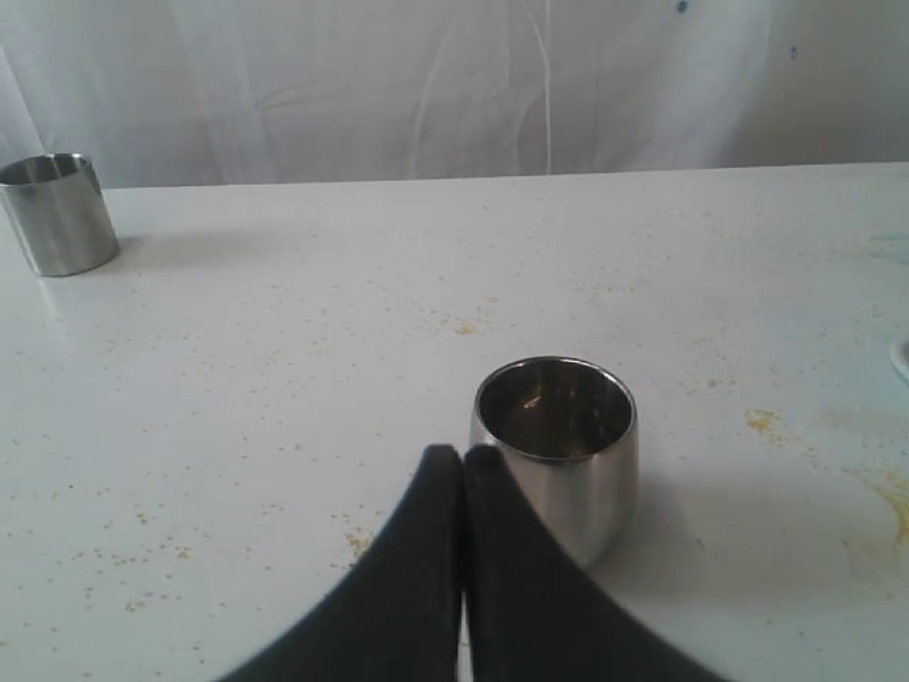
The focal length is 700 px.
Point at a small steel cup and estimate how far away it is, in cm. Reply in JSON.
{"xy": [560, 418], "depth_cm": 32.9}
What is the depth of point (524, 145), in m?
0.774
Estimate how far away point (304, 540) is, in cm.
32.5
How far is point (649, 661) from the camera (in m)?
0.061
